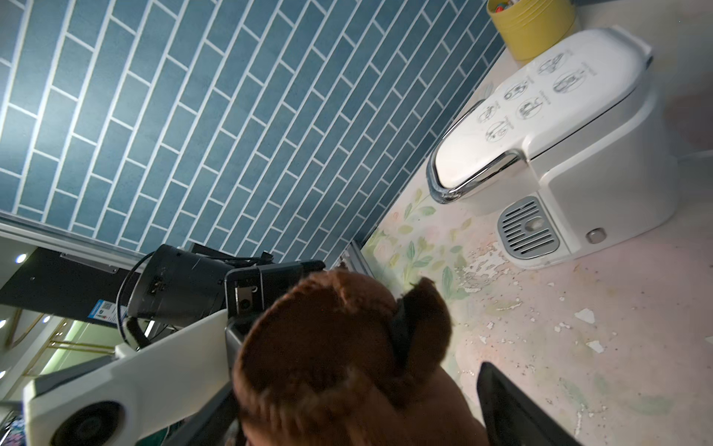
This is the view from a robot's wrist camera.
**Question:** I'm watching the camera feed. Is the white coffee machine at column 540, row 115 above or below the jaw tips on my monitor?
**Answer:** above

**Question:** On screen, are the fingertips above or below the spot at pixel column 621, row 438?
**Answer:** above

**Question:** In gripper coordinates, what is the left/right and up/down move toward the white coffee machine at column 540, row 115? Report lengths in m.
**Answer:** right 0.162 metres, then up 0.074 metres

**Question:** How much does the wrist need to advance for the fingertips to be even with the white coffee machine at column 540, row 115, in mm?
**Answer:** 187 millimetres

